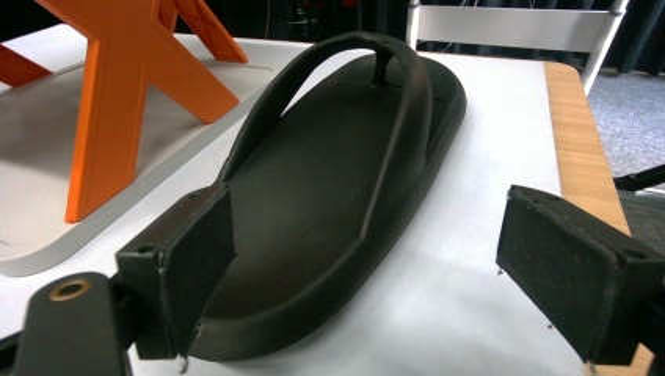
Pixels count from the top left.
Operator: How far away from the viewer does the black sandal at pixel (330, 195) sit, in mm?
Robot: That's 174 millimetres.
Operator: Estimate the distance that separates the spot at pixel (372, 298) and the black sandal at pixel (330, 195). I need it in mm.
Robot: The distance is about 55 millimetres.
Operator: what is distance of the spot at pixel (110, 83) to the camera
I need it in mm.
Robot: It's 172 millimetres away.
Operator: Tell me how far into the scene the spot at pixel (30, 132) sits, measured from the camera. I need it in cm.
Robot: 26 centimetres from the camera.
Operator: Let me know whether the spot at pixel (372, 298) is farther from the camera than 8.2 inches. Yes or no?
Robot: No.
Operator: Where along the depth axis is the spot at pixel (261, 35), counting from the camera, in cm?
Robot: 130 centimetres from the camera.
